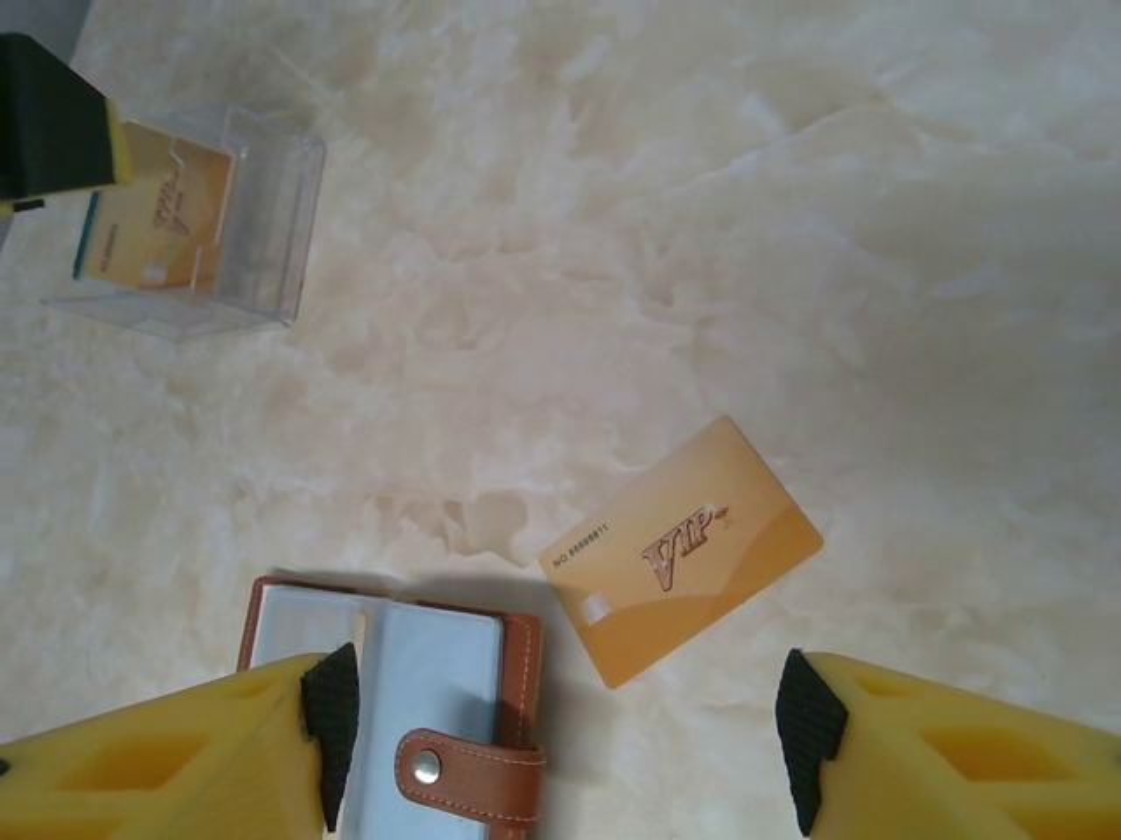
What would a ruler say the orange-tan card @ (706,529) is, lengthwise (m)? 0.085 metres
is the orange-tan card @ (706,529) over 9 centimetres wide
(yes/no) no
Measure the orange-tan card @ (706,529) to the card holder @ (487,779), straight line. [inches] 4.0 inches
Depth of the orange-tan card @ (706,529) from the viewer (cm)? 22.7 centimetres
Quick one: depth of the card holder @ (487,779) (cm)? 20.5 centimetres
